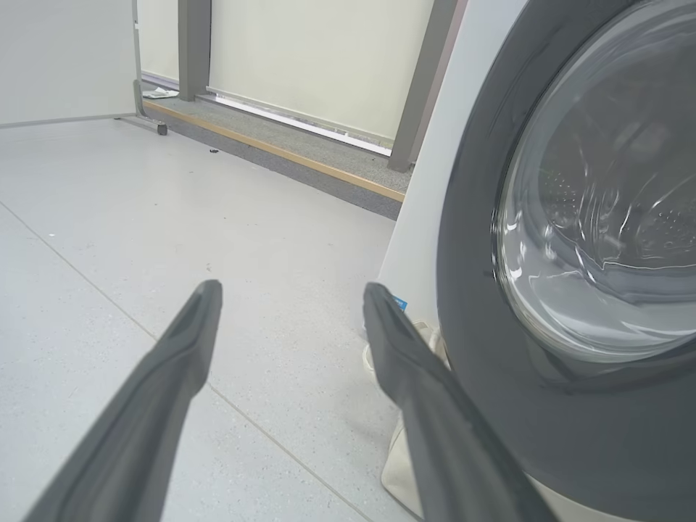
**Question:** Which is closest to the camera between the point at column 93, row 201 and the wood-edged ledge near column 275, row 149? Tell me briefly.
**Answer:** The point at column 93, row 201 sits closer.

**Question:** Between the wood-edged ledge near column 275, row 149 and the point at column 207, row 494, what's the distance? Tell me briefly.
**Answer:** About 105.0 cm, straight-line.

**Question:** Estimate depth: the point at column 245, row 90. Tell me briefly.
**Answer:** The depth is 161.0 cm.

**Question:** What's the length of the vector from the point at column 219, row 65 to the point at column 112, row 178? Tell me briefly.
**Answer:** My estimate is 91.9 cm.

**Question:** Give the 3D distance separating the point at column 242, row 478 and the point at column 245, row 90. Tell me briefly.
**Answer:** roughly 162.6 cm

